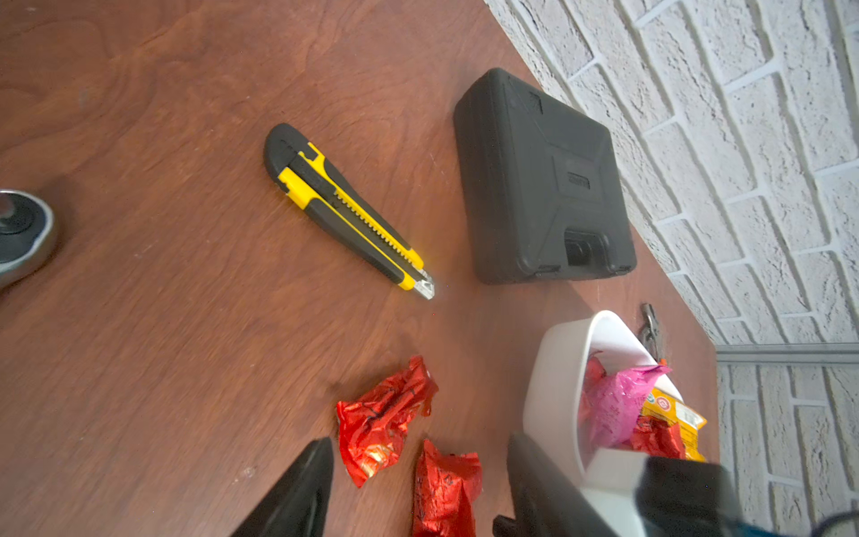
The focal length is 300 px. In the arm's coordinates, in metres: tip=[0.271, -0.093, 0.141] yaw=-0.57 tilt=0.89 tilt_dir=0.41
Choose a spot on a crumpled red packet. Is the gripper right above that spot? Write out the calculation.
Crumpled red packet: at (383, 417)
Where the gripper would land: (310, 396)
Gap right in the picture ~ 0.043 m
Gap up in the picture ~ -0.013 m
Picture right, in the arm's axes = (cos(yaw), sin(yaw)) = (cos(-0.57), sin(-0.57)) = (0.842, -0.540)
Picture up, in the arm's axes = (-sin(yaw), cos(yaw)) = (0.540, 0.842)
Move = gap right * picture right + gap up * picture up = 0.043 * (0.842, -0.540) + (-0.013) * (0.540, 0.842) = (0.029, -0.034) m
Goal = tip + move = (0.271, -0.093) + (0.029, -0.034) = (0.300, -0.127) m
Distance to move = sqrt(0.029**2 + (-0.034)**2) = 0.045 m
Lined up (within 0.02 m)? 0.045 >= 0.02, so no
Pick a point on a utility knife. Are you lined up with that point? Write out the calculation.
Utility knife: at (346, 209)
Where the gripper would land: (310, 396)
Gap right in the picture ~ 0.011 m
Gap up in the picture ~ 0.124 m
Picture right, in the arm's axes = (cos(yaw), sin(yaw)) = (cos(-0.57), sin(-0.57)) = (0.842, -0.540)
Picture up, in the arm's axes = (-sin(yaw), cos(yaw)) = (0.540, 0.842)
Move = gap right * picture right + gap up * picture up = 0.011 * (0.842, -0.540) + 0.124 * (0.540, 0.842) = (0.076, 0.098) m
Goal = tip + move = (0.271, -0.093) + (0.076, 0.098) = (0.347, 0.005) m
Distance to move = sqrt(0.076**2 + 0.098**2) = 0.124 m
Lined up (within 0.02 m)? 0.124 >= 0.02, so no
